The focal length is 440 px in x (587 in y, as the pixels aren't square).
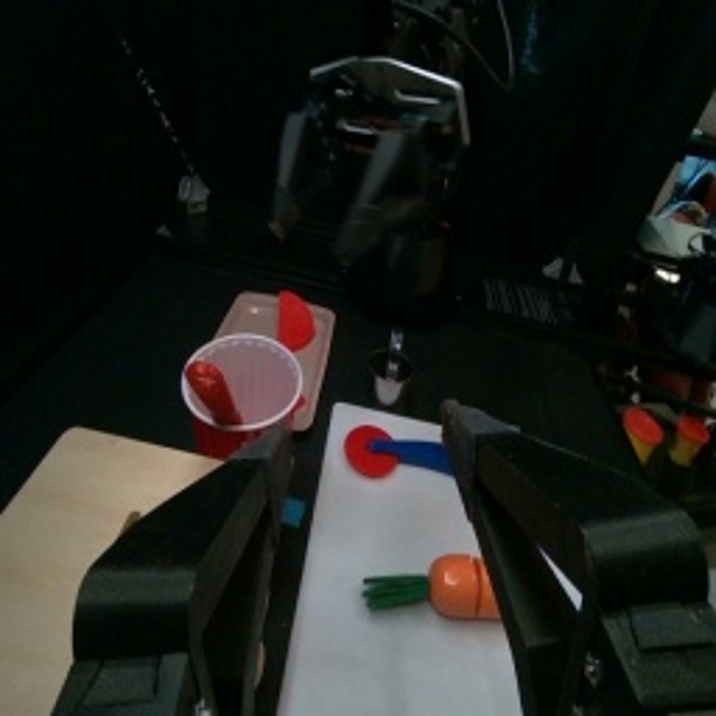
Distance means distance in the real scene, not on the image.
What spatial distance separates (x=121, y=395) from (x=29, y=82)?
0.275 metres

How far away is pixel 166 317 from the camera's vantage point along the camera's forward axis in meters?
0.621

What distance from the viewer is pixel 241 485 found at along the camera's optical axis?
0.101 m

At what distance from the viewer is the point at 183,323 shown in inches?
24.39

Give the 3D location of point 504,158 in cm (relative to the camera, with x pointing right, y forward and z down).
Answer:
(31.6, 88.4, -31.1)

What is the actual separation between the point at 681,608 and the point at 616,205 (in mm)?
950

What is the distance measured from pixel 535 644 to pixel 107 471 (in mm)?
279

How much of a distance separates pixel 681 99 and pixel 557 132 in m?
0.194

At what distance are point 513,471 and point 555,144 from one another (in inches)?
36.36

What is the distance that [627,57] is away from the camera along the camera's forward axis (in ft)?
2.511

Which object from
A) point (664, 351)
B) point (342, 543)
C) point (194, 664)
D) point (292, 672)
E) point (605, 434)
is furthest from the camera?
point (664, 351)

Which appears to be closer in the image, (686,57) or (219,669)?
(219,669)

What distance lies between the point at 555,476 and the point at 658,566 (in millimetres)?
23

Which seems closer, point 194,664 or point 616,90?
point 194,664

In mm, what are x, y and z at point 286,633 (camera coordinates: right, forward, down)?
(-52, 355, 167)

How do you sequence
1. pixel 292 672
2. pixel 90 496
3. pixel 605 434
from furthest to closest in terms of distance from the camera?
pixel 605 434
pixel 292 672
pixel 90 496

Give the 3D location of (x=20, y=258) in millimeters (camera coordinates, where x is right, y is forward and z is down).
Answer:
(-376, 492, -88)

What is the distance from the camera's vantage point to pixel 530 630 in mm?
101

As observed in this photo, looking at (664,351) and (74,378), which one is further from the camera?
(664,351)

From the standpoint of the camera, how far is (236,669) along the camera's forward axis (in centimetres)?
10.0

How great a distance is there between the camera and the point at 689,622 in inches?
2.73

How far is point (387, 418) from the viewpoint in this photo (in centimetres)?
55.1

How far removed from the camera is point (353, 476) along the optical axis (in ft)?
1.570
